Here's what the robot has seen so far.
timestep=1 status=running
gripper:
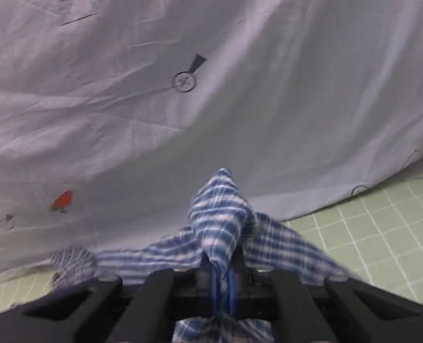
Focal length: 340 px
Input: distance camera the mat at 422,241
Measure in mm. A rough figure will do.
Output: I'd say 343 mm.
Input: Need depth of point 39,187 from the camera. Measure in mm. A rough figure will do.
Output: Approximately 464 mm.
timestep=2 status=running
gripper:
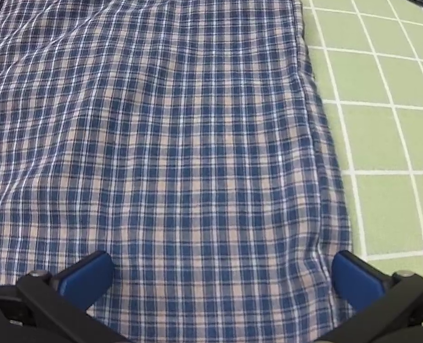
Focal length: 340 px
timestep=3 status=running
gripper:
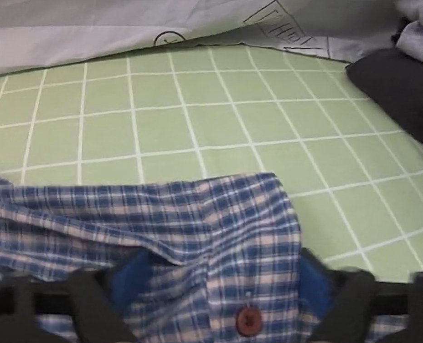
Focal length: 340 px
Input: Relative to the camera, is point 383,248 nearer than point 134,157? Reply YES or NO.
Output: YES
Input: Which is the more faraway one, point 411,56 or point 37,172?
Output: That's point 411,56.
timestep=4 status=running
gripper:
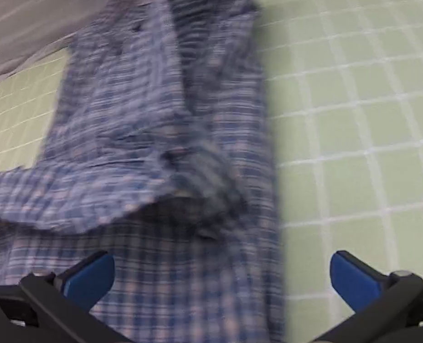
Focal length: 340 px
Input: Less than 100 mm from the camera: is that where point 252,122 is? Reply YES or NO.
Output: NO
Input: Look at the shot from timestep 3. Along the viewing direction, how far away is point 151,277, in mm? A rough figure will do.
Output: The camera is 135 mm from point 151,277.
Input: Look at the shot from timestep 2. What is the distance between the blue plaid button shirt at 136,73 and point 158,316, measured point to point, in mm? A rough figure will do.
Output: Approximately 137 mm.
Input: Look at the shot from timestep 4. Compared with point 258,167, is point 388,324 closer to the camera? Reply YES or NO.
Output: YES
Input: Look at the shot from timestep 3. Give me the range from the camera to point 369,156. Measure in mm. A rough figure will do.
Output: Around 228 mm.
